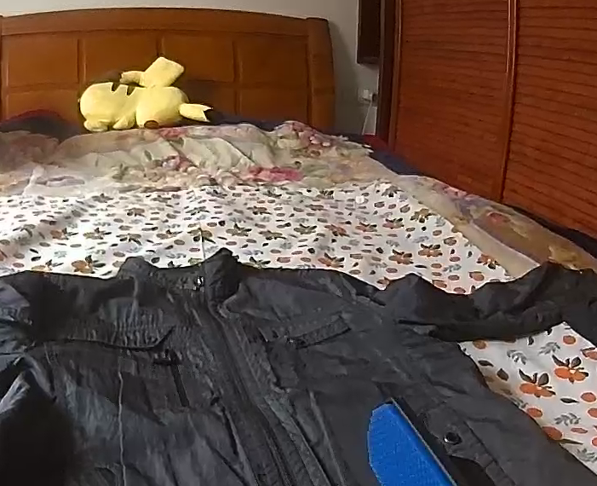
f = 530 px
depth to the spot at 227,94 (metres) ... 2.063
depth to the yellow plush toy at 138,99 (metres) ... 1.797
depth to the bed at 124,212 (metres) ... 1.069
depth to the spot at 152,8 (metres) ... 1.928
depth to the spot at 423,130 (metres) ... 1.764
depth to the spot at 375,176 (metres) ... 1.557
